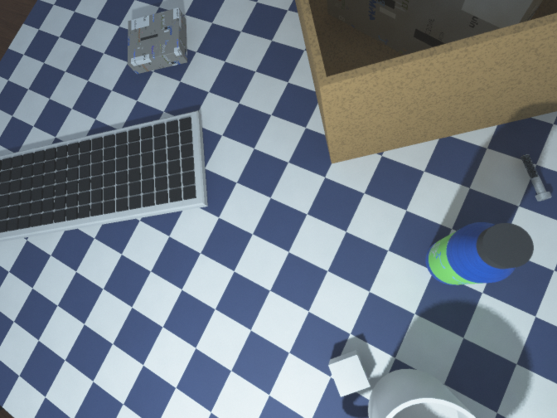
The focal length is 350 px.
closer to camera: the bolt located at column 535, row 179 or the spot at pixel column 173, row 294? bolt located at column 535, row 179
Which is farther away in this picture, the spot at pixel column 494, row 127 or the keyboard located at column 92, row 181? keyboard located at column 92, row 181
The block located at column 349, row 373: less than 10 inches from camera? True or false? False
Next: the spot at pixel column 531, row 269 or the box located at column 157, row 41, which is closer to the camera? spot at pixel column 531, row 269
